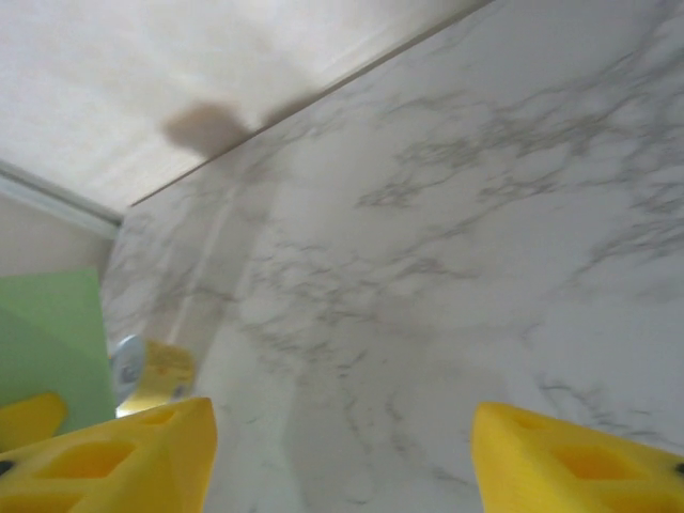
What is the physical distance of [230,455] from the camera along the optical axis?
0.37 m

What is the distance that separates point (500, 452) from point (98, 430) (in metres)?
0.07

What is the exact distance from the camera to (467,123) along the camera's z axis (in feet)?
1.12

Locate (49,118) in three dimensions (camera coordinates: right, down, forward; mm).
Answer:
(-400, -194, 570)

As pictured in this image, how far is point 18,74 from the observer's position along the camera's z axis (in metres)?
0.50

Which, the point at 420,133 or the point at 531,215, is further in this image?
the point at 420,133

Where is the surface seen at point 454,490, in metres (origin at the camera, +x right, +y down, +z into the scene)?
(0.066, 0.134, 0.243)

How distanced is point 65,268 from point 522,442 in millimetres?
854

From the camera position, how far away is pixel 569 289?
245 mm

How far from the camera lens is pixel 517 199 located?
0.943ft

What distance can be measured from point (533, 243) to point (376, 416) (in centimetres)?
15.7

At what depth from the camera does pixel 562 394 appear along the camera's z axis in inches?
8.95

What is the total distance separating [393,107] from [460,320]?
8.94 inches

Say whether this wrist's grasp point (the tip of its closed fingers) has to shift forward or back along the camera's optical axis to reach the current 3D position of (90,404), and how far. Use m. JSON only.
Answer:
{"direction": "forward", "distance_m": 0.136}

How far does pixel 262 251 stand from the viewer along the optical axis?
45.4 centimetres

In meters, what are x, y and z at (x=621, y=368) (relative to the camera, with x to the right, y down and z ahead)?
(0.144, 0.056, 0.215)

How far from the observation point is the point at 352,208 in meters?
0.39

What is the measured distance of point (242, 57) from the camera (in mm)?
459

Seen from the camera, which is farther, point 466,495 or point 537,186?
point 537,186

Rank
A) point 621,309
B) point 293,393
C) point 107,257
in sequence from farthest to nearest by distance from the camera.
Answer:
1. point 107,257
2. point 293,393
3. point 621,309

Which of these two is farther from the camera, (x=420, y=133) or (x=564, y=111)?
(x=420, y=133)

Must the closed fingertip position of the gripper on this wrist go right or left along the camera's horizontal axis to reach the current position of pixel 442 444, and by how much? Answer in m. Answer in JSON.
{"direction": "right", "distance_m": 0.062}

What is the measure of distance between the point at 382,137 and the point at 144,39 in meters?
0.28

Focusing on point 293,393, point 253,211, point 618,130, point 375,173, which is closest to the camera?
point 618,130

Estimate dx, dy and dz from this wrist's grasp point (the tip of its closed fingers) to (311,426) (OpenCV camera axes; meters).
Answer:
(-0.024, 0.094, 0.233)

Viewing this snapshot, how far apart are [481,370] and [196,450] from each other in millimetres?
213

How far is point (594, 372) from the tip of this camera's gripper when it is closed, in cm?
18.7
